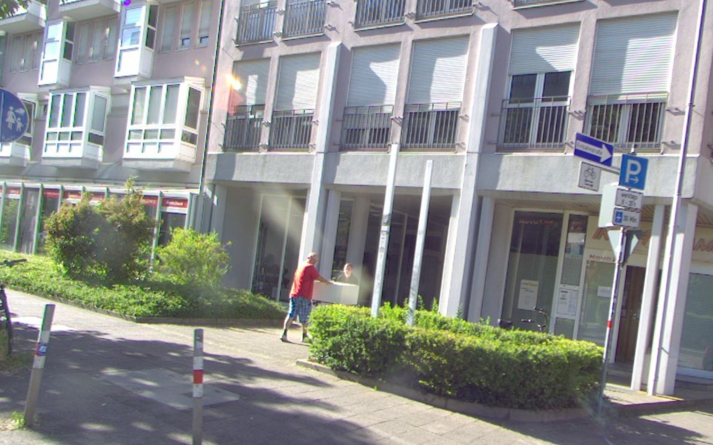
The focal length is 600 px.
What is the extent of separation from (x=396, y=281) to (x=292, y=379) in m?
10.5

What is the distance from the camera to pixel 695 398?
953cm

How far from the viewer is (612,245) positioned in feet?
39.8

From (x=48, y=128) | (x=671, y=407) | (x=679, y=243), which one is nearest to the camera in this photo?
(x=671, y=407)

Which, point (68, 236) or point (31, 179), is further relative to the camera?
point (31, 179)

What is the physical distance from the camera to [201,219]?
1731 cm

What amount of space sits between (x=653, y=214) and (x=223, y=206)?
11.2 m

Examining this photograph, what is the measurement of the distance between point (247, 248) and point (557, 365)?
12752mm

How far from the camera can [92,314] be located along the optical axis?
1177cm

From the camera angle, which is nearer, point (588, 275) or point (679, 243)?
point (679, 243)

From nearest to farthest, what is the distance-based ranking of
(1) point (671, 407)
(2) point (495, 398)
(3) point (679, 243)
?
(2) point (495, 398)
(1) point (671, 407)
(3) point (679, 243)

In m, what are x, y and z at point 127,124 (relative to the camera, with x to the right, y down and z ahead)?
(-7.54, -3.05, 21.48)

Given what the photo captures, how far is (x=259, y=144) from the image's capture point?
53.7ft

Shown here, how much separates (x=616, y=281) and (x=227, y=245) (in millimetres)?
10738

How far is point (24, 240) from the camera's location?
2245 centimetres

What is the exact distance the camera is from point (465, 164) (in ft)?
40.5

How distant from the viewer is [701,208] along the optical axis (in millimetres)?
9957

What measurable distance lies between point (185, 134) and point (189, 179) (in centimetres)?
140

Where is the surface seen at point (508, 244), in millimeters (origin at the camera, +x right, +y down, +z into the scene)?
(3472, 481, 13429)

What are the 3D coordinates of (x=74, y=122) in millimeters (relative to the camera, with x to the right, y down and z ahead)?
(-10164, -3387, 23709)

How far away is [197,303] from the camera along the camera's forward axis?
12298 millimetres

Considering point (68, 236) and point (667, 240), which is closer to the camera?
point (667, 240)

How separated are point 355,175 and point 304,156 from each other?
174 cm
